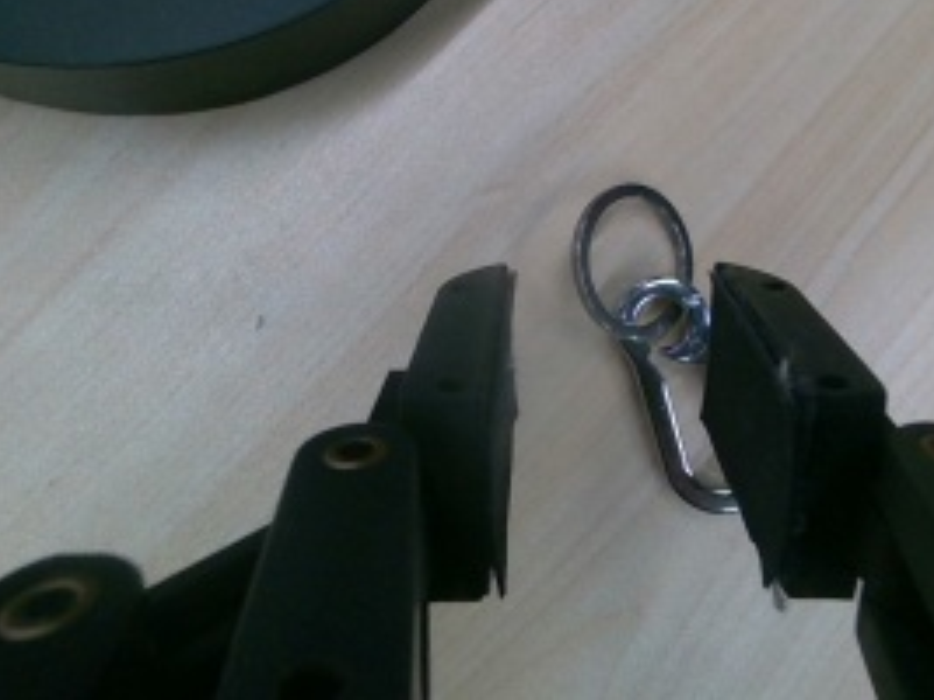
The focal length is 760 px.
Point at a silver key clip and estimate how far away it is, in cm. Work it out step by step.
Position in the image: (666, 295)
Edges: (613, 187), (697, 505)
Size in pixels = sqrt((697 - 613)^2 + (505 - 187)^2) = 329 px
Physical size: about 6.5 cm
Depth = focal length * physical size / size in pixels = 760 * 6.5 / 329 = 15.0 cm
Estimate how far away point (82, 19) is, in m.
0.140
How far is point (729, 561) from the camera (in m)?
0.155
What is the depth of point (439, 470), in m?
0.075
